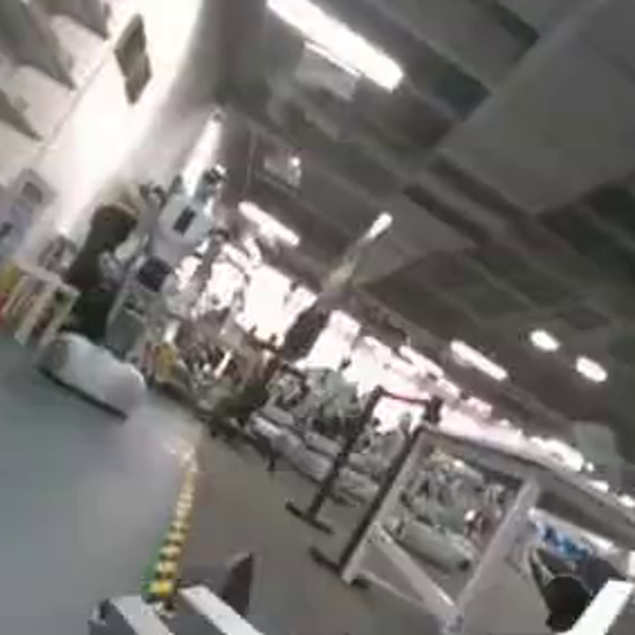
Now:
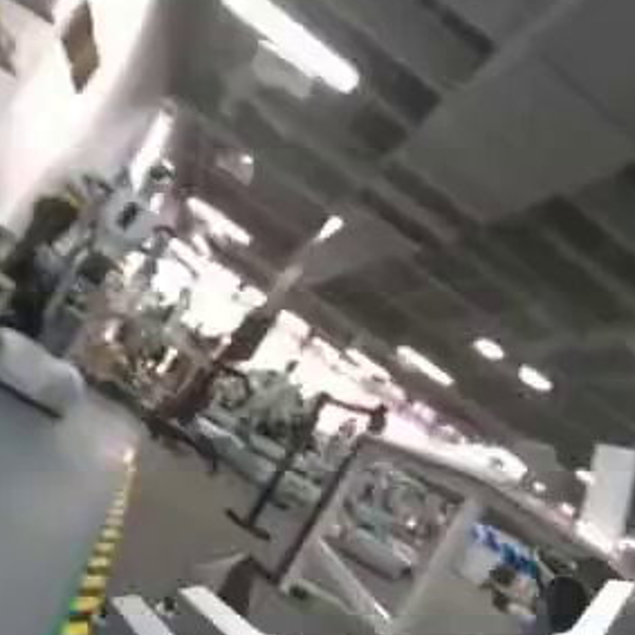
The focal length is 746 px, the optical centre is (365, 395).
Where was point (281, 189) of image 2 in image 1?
[329, 189]
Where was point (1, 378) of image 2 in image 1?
[68, 380]
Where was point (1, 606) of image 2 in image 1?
[84, 588]
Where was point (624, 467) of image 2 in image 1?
out of view
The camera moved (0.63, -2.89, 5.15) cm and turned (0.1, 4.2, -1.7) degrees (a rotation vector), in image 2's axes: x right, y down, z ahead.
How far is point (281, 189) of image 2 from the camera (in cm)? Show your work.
Same point in image 1: (329, 189)
Lens distortion: small
With the camera's turn undone = (329, 189) rotated by (-0.1, -4.2, 1.7) degrees = (280, 187)
Parallax in y = 187 − 189 = -2 px, too small to triangulate
Depth by eye ≈ 785.8 cm
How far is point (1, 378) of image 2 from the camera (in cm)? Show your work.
Same point in image 1: (68, 380)
Lens distortion: small
With the camera's turn undone = (68, 380) rotated by (-0.1, -4.2, 1.7) degrees = (3, 371)
Parallax in y = 371 − 378 = -7 px, too small to triangulate
Depth by eye ≈ 447.2 cm
